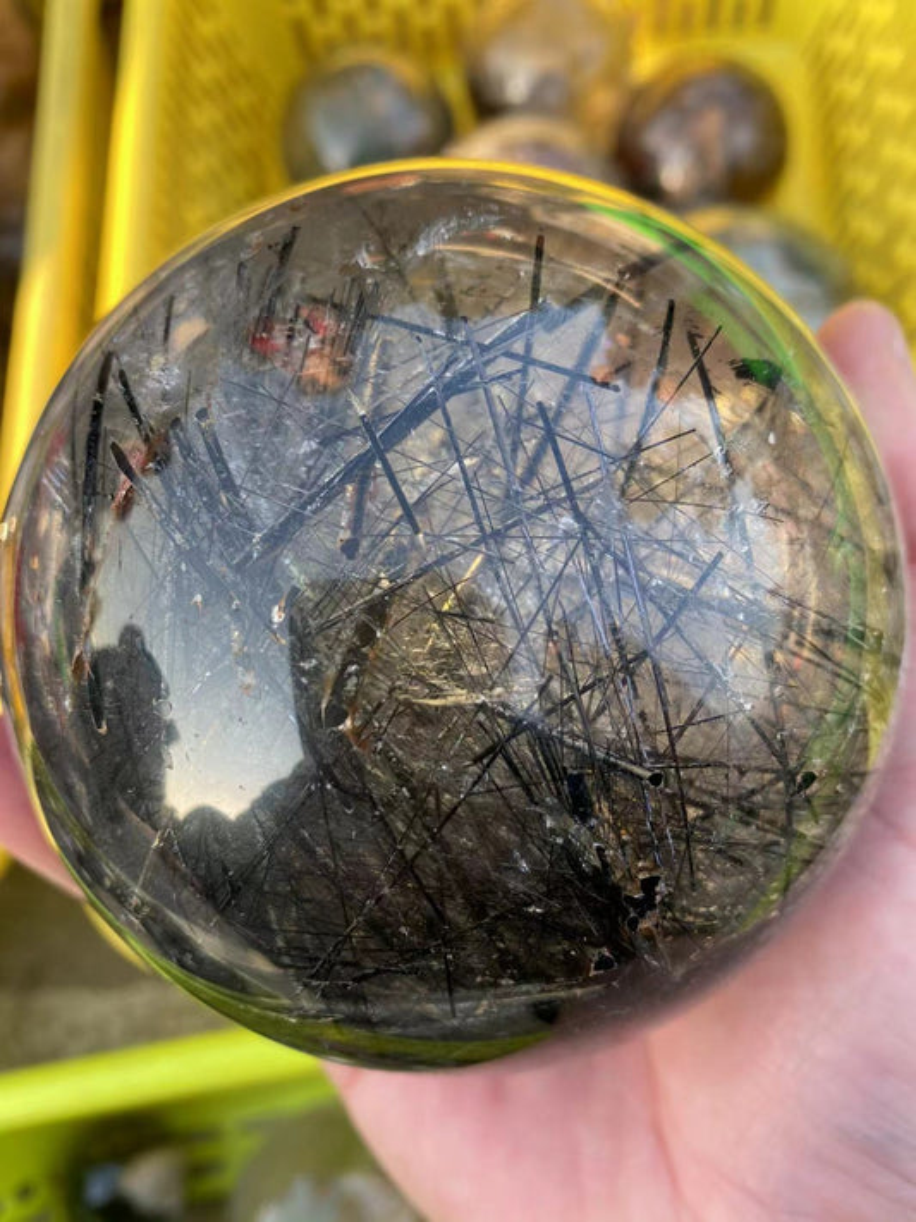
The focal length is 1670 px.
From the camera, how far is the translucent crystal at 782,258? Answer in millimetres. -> 536 millimetres
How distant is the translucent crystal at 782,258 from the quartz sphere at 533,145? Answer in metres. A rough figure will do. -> 0.09 metres
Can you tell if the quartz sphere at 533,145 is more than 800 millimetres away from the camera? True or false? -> false
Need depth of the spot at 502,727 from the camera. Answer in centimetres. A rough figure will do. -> 33 centimetres
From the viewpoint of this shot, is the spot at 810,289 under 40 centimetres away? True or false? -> false
